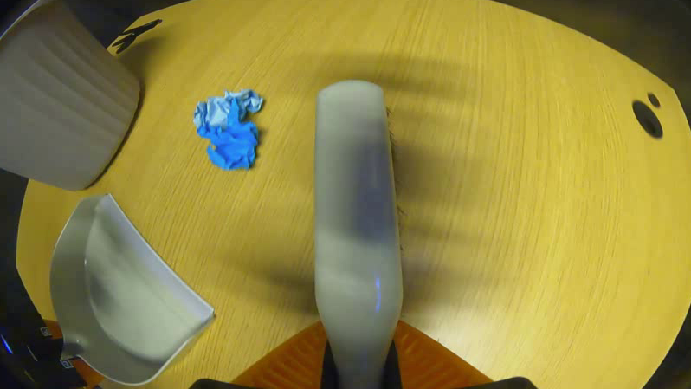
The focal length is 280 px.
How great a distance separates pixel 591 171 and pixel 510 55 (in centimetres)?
16.3

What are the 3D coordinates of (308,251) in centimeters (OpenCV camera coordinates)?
(-2.6, 4.6, 19.3)

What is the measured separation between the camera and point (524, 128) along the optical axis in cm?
19.8

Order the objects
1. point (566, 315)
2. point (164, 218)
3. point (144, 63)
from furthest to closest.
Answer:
point (144, 63) > point (164, 218) > point (566, 315)

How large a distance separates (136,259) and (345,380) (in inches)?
9.61

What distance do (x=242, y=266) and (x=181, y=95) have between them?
23.2 centimetres

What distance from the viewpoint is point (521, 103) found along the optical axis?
0.678 ft

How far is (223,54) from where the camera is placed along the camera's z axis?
0.280 metres

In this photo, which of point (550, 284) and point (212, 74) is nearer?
point (550, 284)

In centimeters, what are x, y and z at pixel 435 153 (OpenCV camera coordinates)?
(6.9, -3.6, 20.2)

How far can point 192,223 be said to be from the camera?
0.208 metres

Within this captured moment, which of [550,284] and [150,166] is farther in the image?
[150,166]

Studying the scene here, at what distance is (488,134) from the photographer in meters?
0.201

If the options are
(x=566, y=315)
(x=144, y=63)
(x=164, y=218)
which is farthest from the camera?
(x=144, y=63)

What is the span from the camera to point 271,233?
198mm

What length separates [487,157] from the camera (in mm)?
195

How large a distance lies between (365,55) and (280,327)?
0.287 m

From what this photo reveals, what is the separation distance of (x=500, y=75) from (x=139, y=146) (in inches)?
15.47

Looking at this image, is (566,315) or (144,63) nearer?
(566,315)

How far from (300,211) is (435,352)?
0.141 metres

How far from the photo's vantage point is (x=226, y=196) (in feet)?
0.689

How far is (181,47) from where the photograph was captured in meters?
0.309

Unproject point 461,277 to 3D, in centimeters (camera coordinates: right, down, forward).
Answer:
(8.0, 6.5, 17.3)
